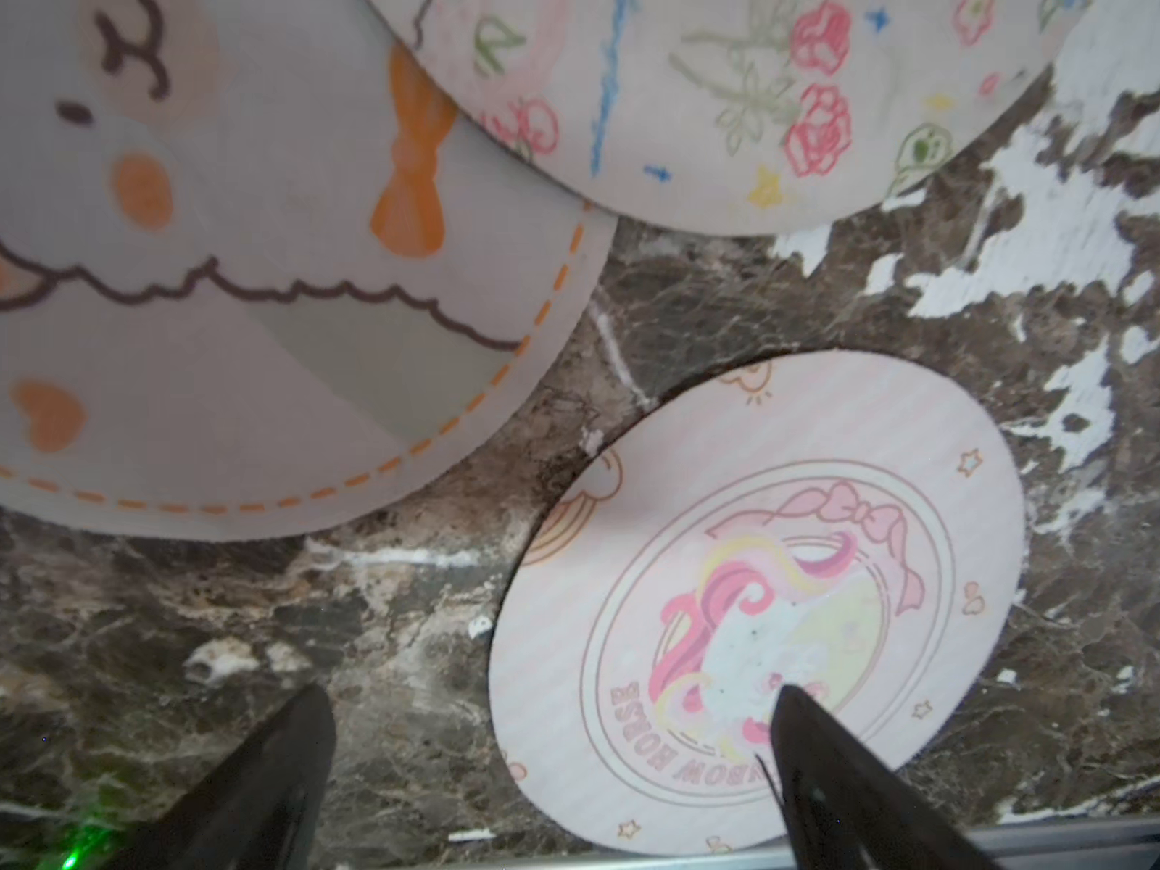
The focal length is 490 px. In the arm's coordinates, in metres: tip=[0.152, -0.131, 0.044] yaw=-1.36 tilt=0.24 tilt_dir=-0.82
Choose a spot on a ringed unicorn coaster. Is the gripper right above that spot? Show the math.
Ringed unicorn coaster: pixel (789, 536)
Where the gripper would land: (525, 584)
Offset right in the image ≈ 0.077 m
Offset up in the image ≈ 0.005 m
Image right, in the arm's axes = (cos(yaw), sin(yaw)) = (cos(-1.36), sin(-1.36)) = (0.209, -0.978)
Image up, in the arm's axes = (-sin(yaw), cos(yaw)) = (0.978, 0.209)
Move = offset right · image right + offset up · image up = 0.077 · (0.209, -0.978) + 0.005 · (0.978, 0.209) = (0.021, -0.074) m
New position = tip + move = (0.152, -0.131) + (0.021, -0.074) = (0.173, -0.205) m
Length of the move = √(0.021² + (-0.074)²) = 0.077 m
Lined up (within 0.02 m)? 0.077 ≥ 0.02, so no
